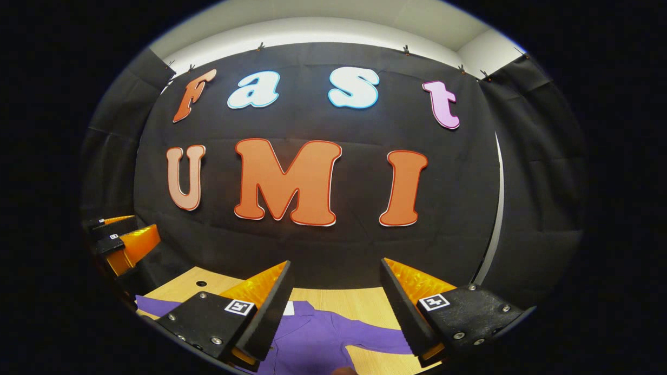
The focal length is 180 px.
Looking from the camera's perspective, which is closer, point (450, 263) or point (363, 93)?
point (363, 93)

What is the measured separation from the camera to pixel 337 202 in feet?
1.808

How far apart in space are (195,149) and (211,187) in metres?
0.196

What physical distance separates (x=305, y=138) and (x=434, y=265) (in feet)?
2.695

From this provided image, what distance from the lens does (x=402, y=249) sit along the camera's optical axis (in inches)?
24.00

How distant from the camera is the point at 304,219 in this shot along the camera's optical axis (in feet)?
1.810

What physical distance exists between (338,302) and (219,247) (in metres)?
0.556

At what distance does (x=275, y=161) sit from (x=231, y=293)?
19.32 inches

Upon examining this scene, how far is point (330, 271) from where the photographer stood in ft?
2.028

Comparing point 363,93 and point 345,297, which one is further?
point 345,297

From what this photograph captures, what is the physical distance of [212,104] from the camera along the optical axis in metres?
0.498

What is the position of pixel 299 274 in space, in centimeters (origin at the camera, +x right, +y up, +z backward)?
(-13.6, -40.3, -61.6)

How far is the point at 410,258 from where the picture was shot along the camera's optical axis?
2.041 feet

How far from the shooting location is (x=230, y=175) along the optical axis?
0.524 m

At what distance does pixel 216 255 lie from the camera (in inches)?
22.79

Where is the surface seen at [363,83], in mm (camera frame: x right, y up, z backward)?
(110, 429, -519)

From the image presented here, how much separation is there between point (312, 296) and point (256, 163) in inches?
24.77

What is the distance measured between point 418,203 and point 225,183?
699 mm

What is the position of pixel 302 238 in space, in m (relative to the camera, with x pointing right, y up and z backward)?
(-0.107, -0.200, -0.571)

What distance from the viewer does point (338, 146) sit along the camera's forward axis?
528mm

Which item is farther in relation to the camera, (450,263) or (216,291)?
(450,263)
